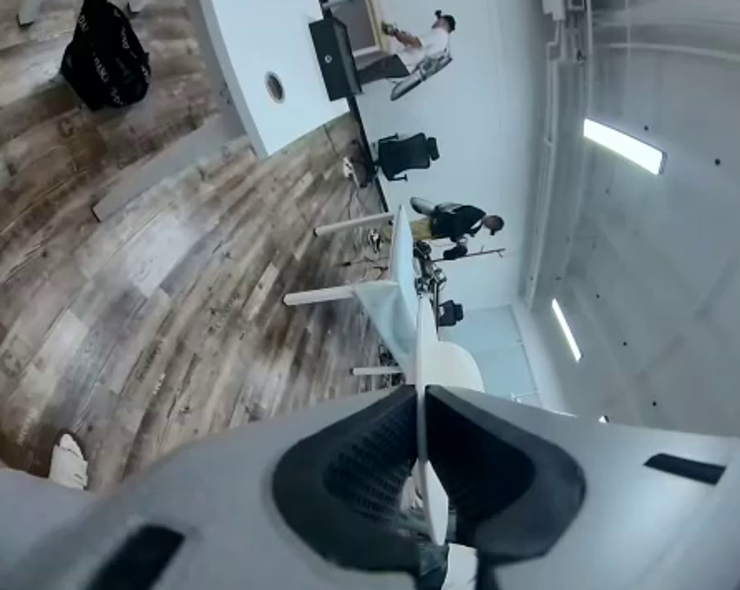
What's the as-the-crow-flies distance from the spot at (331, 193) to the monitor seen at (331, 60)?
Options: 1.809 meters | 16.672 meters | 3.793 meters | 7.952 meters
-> 1.809 meters
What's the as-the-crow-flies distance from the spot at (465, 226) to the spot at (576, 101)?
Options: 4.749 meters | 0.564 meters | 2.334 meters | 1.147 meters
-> 2.334 meters
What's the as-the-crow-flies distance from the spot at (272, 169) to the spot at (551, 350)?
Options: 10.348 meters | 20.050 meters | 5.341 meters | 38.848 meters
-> 5.341 meters
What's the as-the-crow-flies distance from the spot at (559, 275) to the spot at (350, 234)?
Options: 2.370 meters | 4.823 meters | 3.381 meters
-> 3.381 meters
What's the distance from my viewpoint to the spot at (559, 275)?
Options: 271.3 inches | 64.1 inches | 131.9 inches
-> 131.9 inches
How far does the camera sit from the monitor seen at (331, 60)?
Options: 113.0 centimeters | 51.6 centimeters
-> 51.6 centimeters
